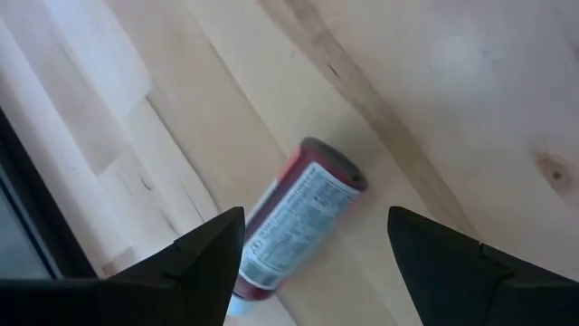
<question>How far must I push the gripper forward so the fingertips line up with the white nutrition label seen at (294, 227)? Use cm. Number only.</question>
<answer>0.8</answer>
